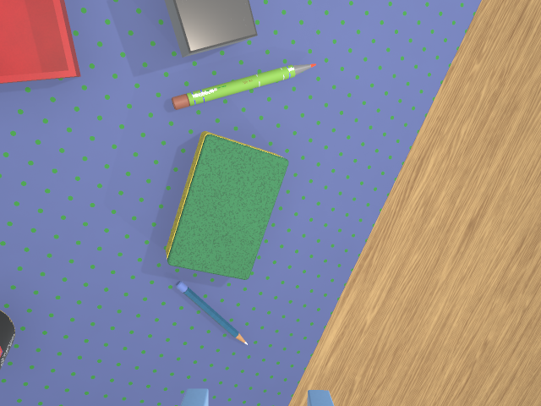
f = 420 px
Prompt: Tell me the distance from the viewpoint to the pen at (237, 85). No need to be exact.
Response: 340 mm.

Prompt: Could you figure out which of the cube at (210, 24) and the sponge at (225, 207) is farther away?
Response: The sponge.

Prompt: For the spot at pixel (488, 105) and the pencil at (209, 310), whose distance to the camera is larger?
Response: The spot at pixel (488, 105).

Prompt: In the actual world, the sponge at (225, 207) is how far from the cube at (210, 24)? No need to be exact.
Response: 139 mm.

Prompt: Between the pen at (237, 85) and the pencil at (209, 310), what's the distance? No need to be exact.
Response: 205 mm.

Prompt: Please tell me the depth of the spot at pixel (23, 188) as seen from the camera. No need to be exact.
Response: 322 mm.

Prompt: Estimate the distance between the camera and the spot at pixel (68, 371). No need to be exact.
Response: 372 mm.

